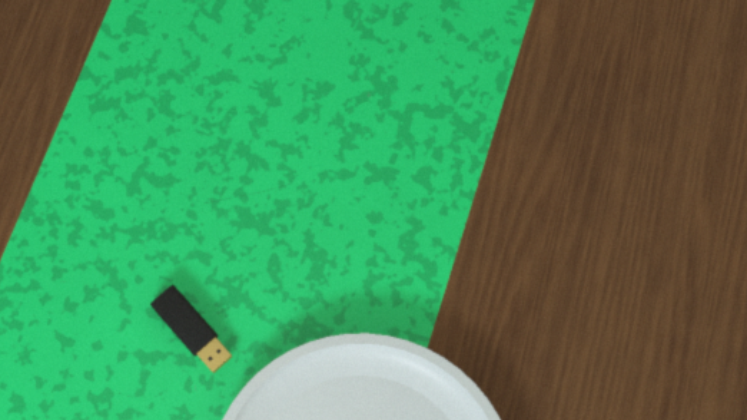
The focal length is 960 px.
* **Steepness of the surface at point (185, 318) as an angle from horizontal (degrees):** 0 degrees
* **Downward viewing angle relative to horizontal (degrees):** 72 degrees
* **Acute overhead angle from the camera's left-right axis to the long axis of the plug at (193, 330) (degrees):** 47 degrees
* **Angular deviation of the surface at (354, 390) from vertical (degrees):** 90 degrees
